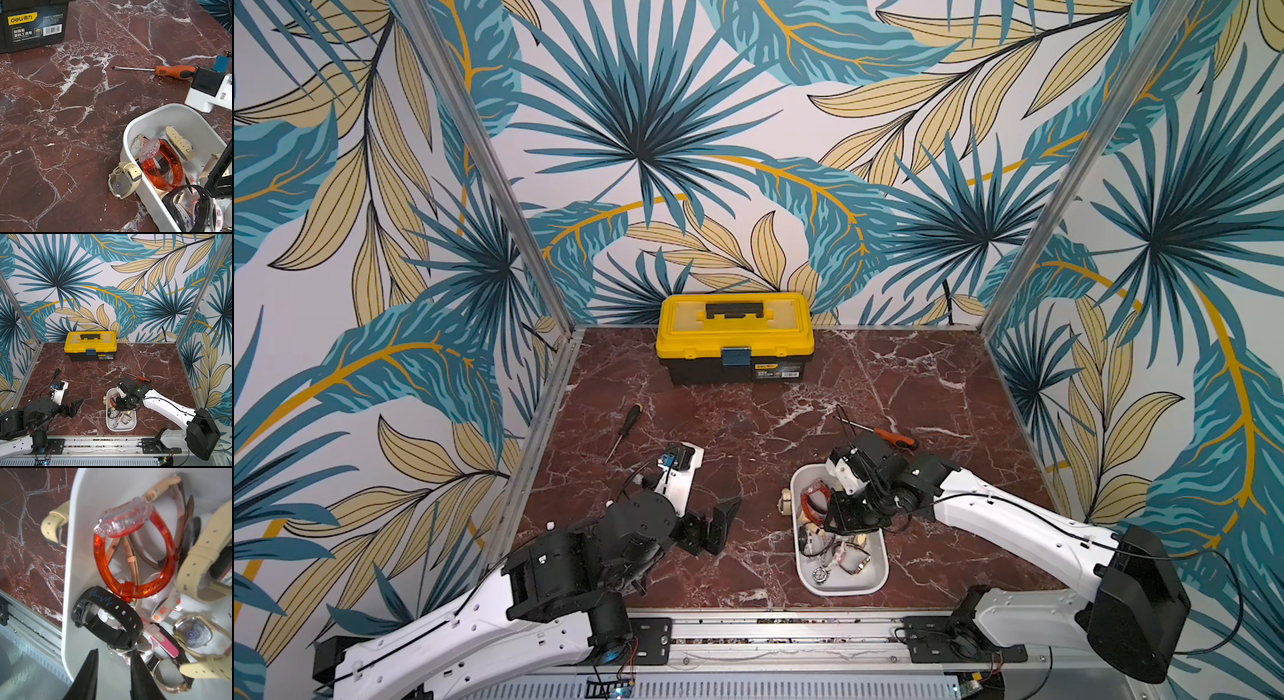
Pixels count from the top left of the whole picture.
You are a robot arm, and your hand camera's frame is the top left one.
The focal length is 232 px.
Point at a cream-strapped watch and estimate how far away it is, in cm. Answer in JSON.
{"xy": [124, 177], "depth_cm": 32.1}
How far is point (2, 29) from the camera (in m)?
0.418
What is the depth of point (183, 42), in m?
0.632
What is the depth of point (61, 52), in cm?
50.7
